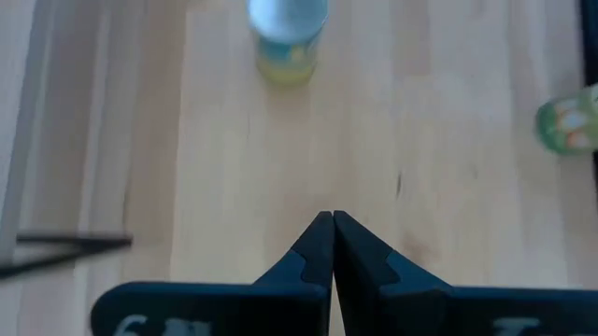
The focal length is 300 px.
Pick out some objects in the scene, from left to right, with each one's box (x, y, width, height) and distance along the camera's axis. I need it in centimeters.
- green can: [248, 0, 80, 85]; 24.3 cm
- green can: [536, 86, 62, 68]; 30.8 cm

